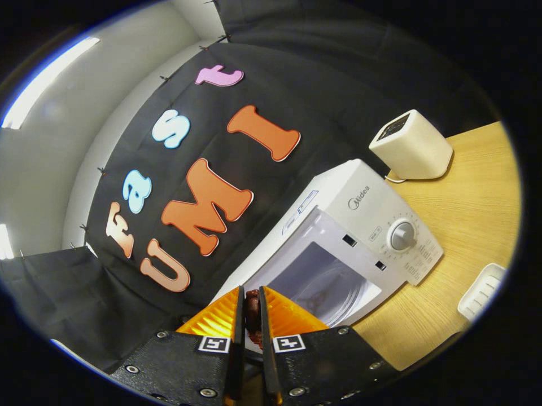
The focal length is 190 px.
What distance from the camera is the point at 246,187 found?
0.722m

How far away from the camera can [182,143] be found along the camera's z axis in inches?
28.99

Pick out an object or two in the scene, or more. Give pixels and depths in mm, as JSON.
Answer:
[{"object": "microwave oven", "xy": [338, 248], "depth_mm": 229}]

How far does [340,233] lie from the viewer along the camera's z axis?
223 mm

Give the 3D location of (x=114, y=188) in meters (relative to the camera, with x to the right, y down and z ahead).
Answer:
(-0.955, -0.115, 0.804)

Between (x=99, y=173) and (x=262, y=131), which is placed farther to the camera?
(x=99, y=173)

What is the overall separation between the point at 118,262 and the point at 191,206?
75.9 cm

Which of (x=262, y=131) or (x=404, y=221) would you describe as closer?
(x=404, y=221)

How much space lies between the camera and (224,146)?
723 millimetres

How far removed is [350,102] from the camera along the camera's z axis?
64.3 cm

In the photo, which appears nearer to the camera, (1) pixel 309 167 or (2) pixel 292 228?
(2) pixel 292 228

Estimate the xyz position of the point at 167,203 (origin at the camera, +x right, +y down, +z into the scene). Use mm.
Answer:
(-485, 2, 752)

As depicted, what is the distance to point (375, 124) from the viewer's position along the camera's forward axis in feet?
2.086

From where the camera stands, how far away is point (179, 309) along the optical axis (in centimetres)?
76.5

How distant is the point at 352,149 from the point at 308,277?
1.882ft

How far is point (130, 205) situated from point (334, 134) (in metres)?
1.104

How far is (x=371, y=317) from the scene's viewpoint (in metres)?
0.239

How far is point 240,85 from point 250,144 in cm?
39.6
